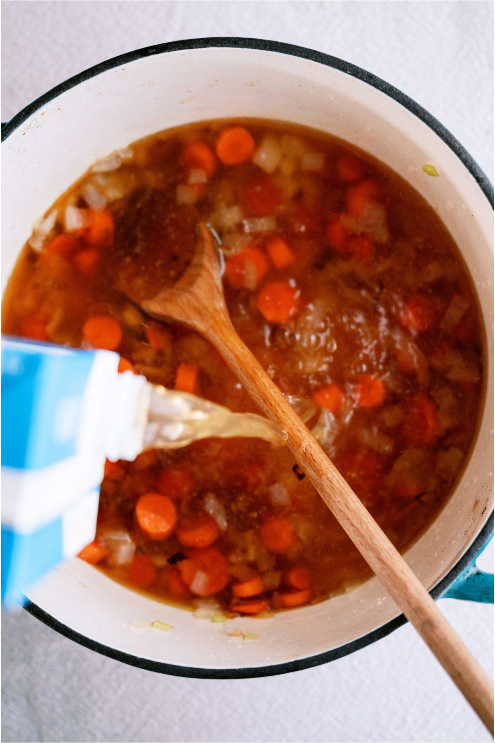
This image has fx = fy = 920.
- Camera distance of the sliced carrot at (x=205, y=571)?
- Somewhere near 427 millimeters.
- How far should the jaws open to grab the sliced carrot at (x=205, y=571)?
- My estimate is 23 millimeters.
